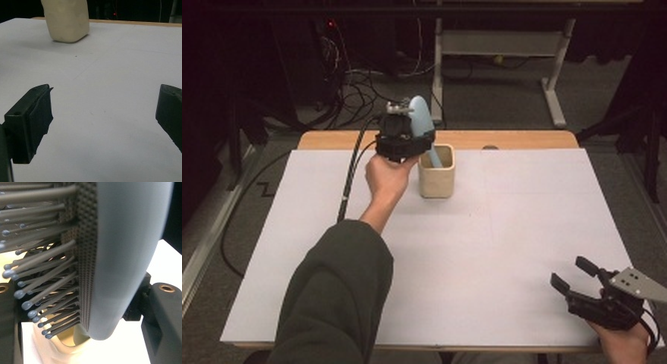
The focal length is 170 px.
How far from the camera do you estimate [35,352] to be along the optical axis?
0.22 m

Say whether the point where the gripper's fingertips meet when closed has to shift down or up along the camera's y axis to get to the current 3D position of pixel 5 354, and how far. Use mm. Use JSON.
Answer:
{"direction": "down", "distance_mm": 29}

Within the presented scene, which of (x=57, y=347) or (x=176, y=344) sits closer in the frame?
(x=176, y=344)

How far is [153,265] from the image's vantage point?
43.2 centimetres

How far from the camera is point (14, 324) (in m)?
0.06

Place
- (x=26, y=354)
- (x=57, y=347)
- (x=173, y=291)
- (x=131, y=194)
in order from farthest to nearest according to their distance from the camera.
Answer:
1. (x=26, y=354)
2. (x=57, y=347)
3. (x=173, y=291)
4. (x=131, y=194)

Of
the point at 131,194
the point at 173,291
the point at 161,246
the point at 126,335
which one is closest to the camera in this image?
the point at 131,194

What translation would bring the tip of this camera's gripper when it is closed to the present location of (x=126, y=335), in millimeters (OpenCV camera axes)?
(70, 110, 180)

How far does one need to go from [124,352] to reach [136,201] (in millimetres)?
269

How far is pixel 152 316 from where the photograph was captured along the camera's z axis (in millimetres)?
82

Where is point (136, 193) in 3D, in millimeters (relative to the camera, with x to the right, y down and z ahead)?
(11, -19, 41)

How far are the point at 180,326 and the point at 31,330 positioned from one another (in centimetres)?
22.6

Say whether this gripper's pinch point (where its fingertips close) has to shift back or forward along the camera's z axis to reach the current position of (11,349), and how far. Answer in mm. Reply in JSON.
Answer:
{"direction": "back", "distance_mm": 60}

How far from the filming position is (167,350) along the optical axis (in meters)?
0.06

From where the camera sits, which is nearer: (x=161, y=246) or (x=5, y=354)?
(x=5, y=354)

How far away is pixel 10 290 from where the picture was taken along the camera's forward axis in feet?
0.25

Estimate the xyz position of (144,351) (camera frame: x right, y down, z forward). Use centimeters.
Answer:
(8.4, 12.6, 27.9)

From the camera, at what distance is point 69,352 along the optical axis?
0.15 m

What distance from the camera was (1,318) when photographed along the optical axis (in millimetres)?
58

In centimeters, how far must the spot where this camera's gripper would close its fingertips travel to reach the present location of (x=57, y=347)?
8.7

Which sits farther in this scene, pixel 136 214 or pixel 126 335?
pixel 126 335

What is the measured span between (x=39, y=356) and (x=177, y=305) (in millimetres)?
211

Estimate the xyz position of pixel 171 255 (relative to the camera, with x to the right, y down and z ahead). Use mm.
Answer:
(214, -46, 477)

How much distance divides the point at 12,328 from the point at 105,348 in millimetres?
234

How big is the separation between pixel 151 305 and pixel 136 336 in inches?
9.26

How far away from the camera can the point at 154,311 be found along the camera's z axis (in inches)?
3.09
